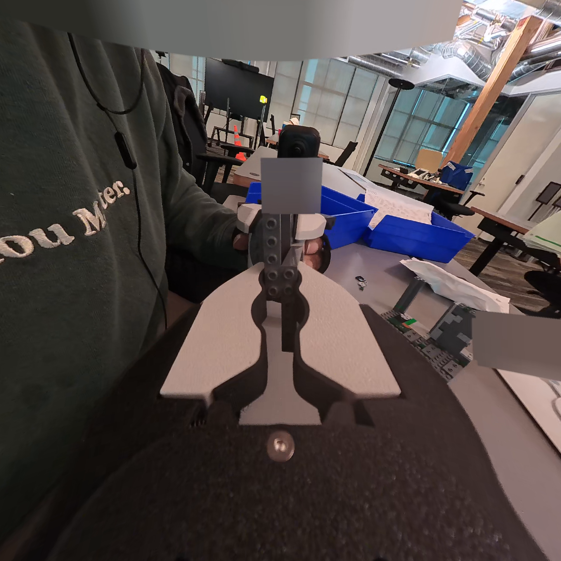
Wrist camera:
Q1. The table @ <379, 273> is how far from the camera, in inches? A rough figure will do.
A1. approx. 22 inches

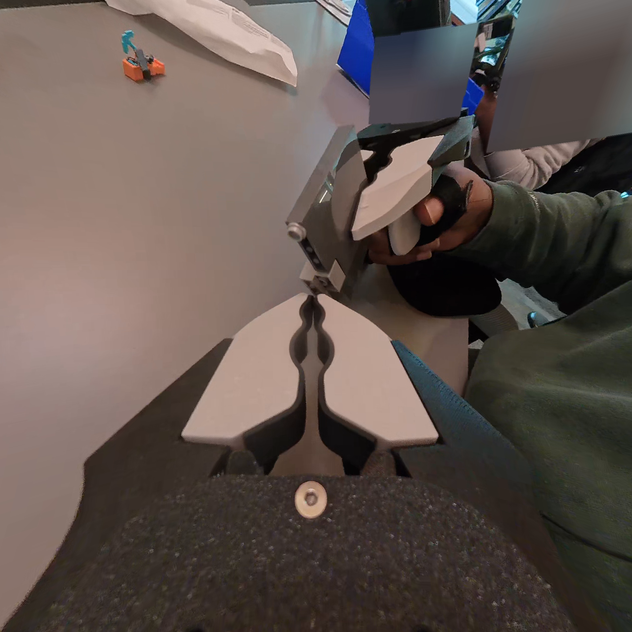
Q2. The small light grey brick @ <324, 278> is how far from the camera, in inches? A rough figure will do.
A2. approx. 5 inches

